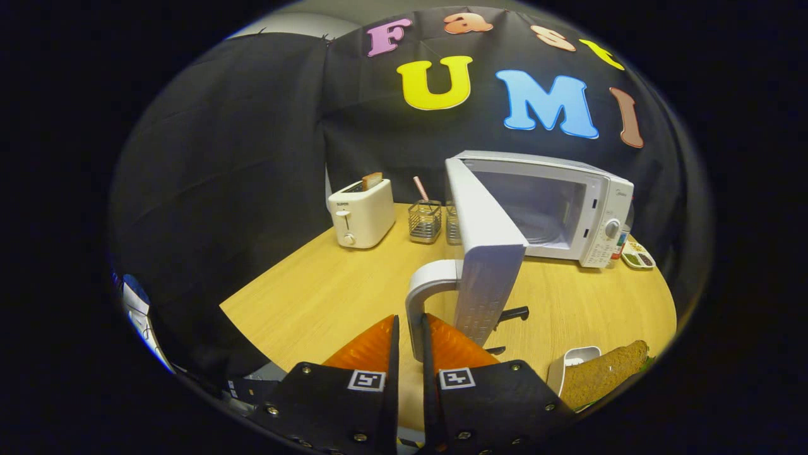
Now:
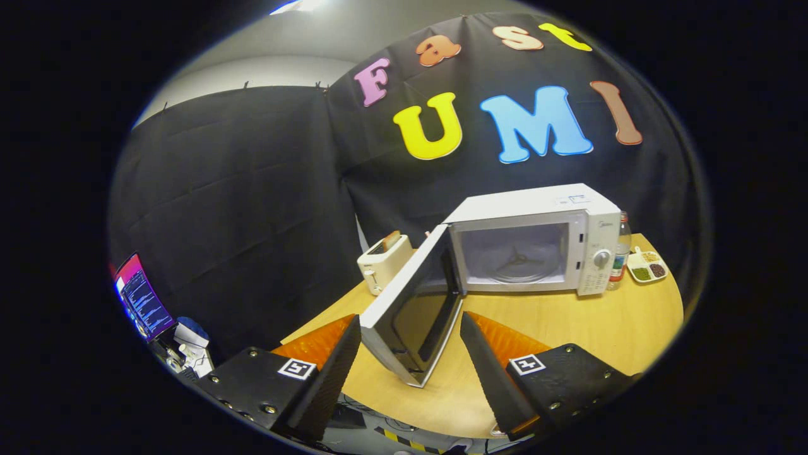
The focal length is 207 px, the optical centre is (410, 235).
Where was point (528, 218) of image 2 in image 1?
[549, 170]
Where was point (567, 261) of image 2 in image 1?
[577, 227]
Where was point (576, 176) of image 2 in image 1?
[577, 156]
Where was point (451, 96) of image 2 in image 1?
[468, 59]
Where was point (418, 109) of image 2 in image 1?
[428, 63]
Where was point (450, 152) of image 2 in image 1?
[452, 106]
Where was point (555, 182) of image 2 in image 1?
[556, 156]
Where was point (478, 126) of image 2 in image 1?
[488, 89]
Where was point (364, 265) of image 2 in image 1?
[337, 203]
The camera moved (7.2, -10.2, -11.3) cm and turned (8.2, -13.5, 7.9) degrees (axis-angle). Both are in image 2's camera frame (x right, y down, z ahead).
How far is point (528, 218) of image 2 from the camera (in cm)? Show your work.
In image 1: (549, 170)
Lens distortion: too large to triangulate
Estimated depth ≈ 38.1 cm
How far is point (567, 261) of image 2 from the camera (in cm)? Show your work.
In image 1: (577, 227)
Lens distortion: too large to triangulate
Estimated depth ≈ 35.7 cm
